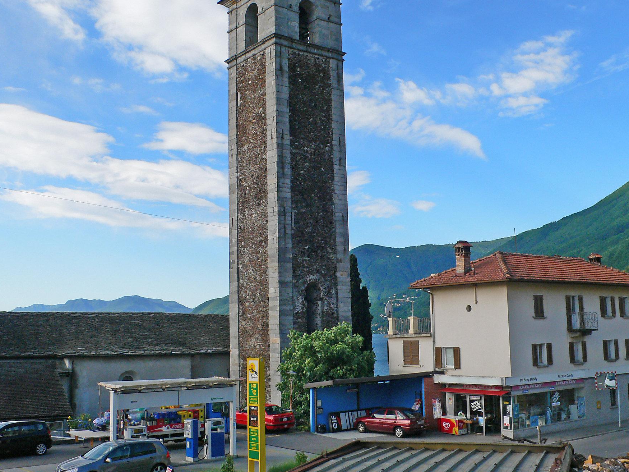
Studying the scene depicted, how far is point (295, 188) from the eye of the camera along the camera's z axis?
42.6 metres

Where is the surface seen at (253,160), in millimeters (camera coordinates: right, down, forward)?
(-4017, -4941, 43828)

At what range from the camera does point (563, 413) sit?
3663cm

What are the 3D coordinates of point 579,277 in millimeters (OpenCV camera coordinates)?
(15700, 2438, 39571)

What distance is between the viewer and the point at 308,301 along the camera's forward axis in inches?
1688

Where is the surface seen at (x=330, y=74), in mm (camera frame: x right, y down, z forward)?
(1075, -10987, 45358)

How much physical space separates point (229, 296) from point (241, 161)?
29.5 ft

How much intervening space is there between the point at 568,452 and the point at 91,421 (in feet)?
101

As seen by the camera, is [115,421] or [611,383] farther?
[611,383]

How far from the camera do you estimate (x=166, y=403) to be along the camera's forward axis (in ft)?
96.2

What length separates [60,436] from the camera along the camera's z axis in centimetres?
3475

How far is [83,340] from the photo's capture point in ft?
136

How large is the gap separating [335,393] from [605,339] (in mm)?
16820

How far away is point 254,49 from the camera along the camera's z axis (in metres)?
44.3

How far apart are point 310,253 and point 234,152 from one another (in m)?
8.92

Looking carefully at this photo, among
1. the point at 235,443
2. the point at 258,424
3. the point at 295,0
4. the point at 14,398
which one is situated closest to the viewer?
the point at 258,424

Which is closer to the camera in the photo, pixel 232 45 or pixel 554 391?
pixel 554 391

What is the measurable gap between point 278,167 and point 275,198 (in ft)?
6.58

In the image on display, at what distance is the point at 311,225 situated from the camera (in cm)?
4309

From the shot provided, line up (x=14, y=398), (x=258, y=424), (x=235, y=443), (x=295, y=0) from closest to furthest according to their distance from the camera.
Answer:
(x=258, y=424) → (x=235, y=443) → (x=14, y=398) → (x=295, y=0)

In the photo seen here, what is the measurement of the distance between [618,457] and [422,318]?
1526 cm

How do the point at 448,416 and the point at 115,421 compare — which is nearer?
the point at 115,421

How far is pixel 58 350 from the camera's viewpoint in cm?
4008
